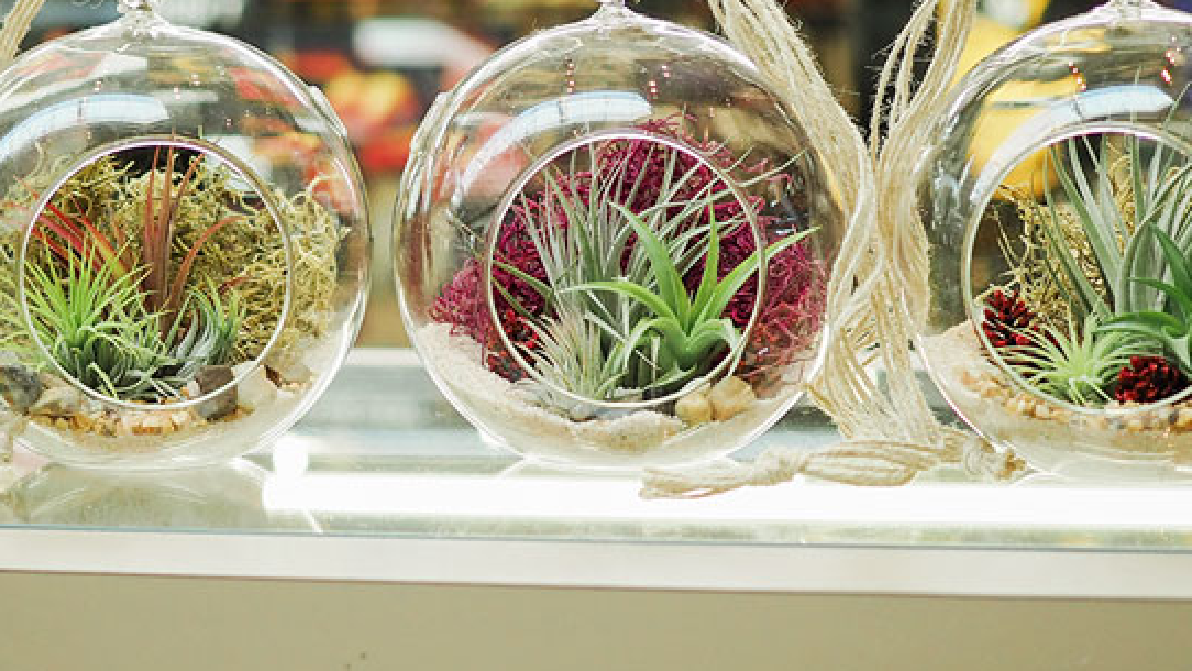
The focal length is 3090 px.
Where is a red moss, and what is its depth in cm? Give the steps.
Position in the image: (638, 190)
Edge pixels: (445, 287), (810, 251)
Size in the image = √((810 − 445)² + (287 − 251)²) = 367 px
True size ≈ 8.4 cm
Distance = focal length × true size ÷ size in the image = 3090 × 8.4 ÷ 367 = 70.7 cm
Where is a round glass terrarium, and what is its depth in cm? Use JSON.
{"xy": [1149, 245], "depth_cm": 68.1}
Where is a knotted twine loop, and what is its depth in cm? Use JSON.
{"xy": [898, 229], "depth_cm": 71.5}
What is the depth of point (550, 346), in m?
0.705
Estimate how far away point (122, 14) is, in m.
0.764
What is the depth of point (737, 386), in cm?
70.5
